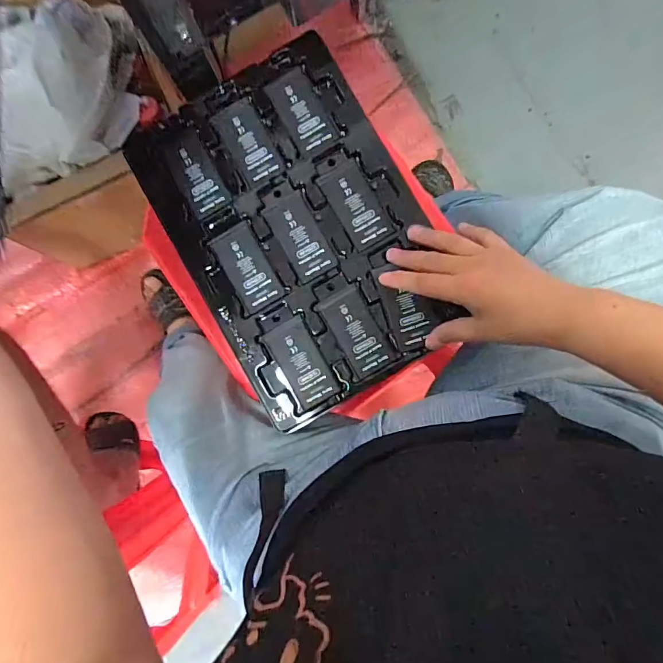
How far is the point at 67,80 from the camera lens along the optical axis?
2.099 feet

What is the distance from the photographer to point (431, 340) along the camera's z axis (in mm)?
404

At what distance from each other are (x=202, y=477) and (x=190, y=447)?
0.129 ft

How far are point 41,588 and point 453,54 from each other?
3.802 ft

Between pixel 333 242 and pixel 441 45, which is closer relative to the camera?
pixel 333 242

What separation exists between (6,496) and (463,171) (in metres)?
0.99

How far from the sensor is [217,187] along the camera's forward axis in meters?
0.44

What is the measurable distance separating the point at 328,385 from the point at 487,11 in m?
0.98

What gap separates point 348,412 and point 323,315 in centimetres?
9.7

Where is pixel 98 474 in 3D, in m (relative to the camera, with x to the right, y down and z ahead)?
(-0.377, 0.232, 0.714)

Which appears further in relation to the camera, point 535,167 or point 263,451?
point 535,167

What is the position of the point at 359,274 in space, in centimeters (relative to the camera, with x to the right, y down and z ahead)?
(2.7, -5.5, 42.6)

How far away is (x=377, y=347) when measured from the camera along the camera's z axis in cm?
42.6

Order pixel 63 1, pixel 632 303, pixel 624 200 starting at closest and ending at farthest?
pixel 632 303, pixel 624 200, pixel 63 1

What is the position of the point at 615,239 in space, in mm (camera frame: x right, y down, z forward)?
(290, -94, 450)

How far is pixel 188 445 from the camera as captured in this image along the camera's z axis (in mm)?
490

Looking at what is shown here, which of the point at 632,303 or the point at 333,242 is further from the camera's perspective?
the point at 333,242

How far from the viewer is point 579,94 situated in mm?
985

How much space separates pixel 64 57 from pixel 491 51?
844mm

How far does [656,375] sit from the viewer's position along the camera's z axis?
0.935 ft

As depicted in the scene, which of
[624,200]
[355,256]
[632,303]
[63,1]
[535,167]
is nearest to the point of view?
[632,303]

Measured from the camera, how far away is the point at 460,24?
3.218 feet

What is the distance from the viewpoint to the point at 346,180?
43.2 centimetres
